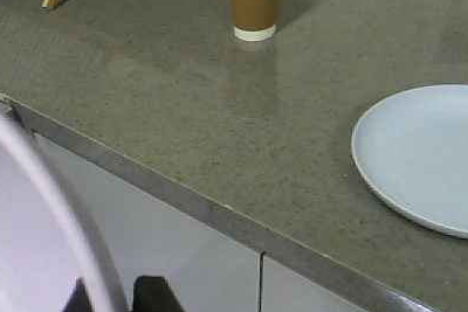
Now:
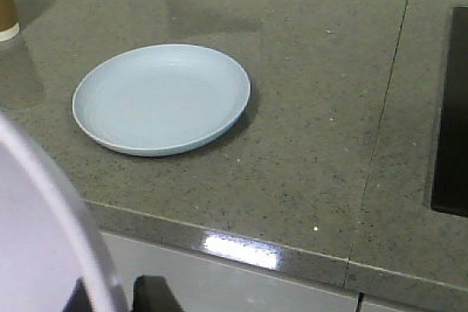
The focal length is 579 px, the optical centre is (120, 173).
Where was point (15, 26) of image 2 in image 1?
[273, 26]
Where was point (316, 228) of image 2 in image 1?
out of view
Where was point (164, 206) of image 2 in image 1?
out of view
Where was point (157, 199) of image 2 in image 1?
[461, 298]
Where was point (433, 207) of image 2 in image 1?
out of view
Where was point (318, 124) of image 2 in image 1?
out of view
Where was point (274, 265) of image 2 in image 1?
out of view
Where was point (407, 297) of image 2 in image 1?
out of view
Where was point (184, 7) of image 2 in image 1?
out of view
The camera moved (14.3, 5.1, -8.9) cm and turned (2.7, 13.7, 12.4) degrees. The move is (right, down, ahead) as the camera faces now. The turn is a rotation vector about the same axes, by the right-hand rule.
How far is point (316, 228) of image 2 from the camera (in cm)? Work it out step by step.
Match in image 1: out of view, so can't triangulate
Estimated depth: about 57.0 cm
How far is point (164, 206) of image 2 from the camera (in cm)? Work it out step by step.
Match in image 1: out of view, so can't triangulate
Estimated depth: about 62.5 cm
